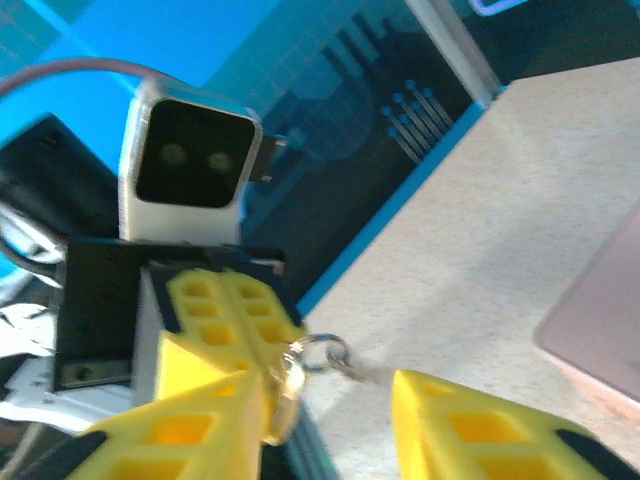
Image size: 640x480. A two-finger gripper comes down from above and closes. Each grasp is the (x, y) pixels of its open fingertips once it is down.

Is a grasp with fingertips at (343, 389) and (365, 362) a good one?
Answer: Yes

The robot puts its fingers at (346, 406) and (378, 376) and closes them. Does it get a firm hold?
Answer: No

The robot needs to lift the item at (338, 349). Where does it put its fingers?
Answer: [[336, 379], [358, 347]]

